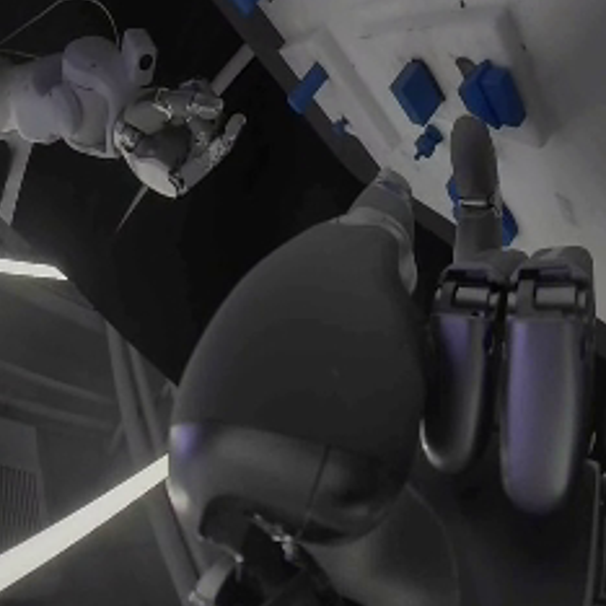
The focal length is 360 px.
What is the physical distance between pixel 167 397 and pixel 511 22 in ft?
9.680

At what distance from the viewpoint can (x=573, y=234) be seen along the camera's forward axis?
15.0 centimetres

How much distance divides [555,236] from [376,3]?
0.153 metres

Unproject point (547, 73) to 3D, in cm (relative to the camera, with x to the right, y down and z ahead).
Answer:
(8.3, -6.3, 9.0)

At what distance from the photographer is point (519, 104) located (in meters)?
0.102

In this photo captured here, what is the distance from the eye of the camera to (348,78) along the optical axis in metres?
0.253

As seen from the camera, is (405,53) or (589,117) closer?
(589,117)

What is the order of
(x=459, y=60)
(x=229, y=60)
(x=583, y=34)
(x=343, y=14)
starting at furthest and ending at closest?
(x=229, y=60) → (x=343, y=14) → (x=459, y=60) → (x=583, y=34)

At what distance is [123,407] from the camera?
7.988 ft

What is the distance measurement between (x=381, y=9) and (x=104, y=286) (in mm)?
1535

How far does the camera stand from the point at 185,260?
1395 millimetres

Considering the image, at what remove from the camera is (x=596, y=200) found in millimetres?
113

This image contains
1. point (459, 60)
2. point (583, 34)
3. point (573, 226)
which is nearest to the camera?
point (583, 34)

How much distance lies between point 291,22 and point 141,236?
50.14 inches

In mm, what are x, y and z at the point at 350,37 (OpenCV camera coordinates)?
(26, -144, 212)

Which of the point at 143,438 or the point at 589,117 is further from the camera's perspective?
the point at 143,438

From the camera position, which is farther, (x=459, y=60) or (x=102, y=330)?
(x=102, y=330)

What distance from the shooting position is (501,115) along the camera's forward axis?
10.7 centimetres

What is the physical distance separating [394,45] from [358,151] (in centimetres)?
38.6

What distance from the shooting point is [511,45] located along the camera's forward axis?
0.291ft

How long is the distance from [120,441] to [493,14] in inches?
118.23

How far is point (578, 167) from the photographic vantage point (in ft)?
0.360

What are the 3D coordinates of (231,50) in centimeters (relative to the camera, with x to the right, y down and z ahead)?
(-32.8, -77.5, 127.1)
